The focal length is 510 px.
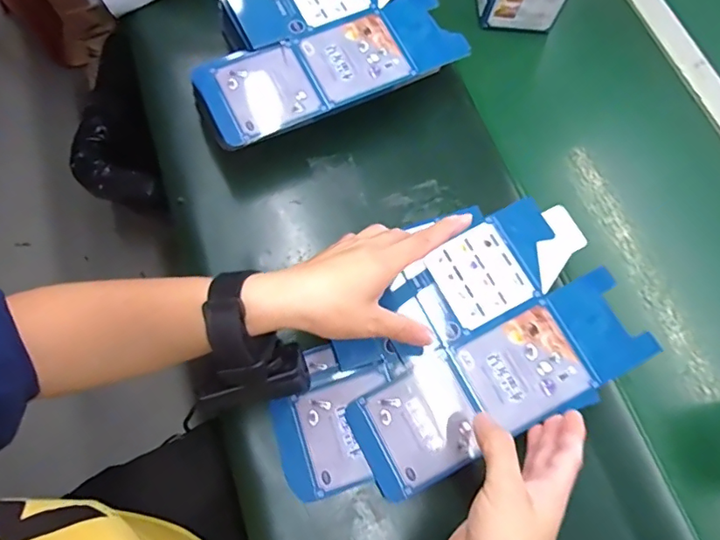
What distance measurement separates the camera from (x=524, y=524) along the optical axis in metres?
0.28

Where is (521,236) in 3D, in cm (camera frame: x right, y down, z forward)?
(13.4, -2.8, 42.5)

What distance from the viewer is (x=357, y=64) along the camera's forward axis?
462mm

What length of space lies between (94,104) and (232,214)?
1.342ft

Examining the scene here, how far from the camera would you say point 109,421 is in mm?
957

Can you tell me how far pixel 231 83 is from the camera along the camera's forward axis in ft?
1.46

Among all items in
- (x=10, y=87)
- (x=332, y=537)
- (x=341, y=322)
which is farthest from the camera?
(x=10, y=87)

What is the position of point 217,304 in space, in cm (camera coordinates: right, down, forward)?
(-9.0, 2.2, 32.1)

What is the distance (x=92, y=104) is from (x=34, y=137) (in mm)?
771

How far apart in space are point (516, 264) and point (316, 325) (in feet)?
0.60

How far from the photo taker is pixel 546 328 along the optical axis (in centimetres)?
40.4

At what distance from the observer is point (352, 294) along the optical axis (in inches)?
13.15

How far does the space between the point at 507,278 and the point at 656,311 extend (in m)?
0.15

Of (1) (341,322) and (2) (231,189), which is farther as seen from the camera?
(2) (231,189)

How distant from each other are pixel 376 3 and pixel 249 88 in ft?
0.49

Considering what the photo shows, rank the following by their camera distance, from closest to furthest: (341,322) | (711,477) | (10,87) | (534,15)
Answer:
1. (341,322)
2. (711,477)
3. (534,15)
4. (10,87)

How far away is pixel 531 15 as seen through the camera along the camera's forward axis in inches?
21.61

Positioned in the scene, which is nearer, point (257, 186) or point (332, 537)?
point (332, 537)

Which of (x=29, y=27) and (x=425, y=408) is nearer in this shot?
(x=425, y=408)

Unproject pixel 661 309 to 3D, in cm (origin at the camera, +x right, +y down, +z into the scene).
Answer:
(27.2, 3.6, 46.1)

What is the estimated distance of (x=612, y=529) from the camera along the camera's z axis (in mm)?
398

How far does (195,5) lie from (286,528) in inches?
20.05

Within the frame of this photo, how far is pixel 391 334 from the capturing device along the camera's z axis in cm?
35.3
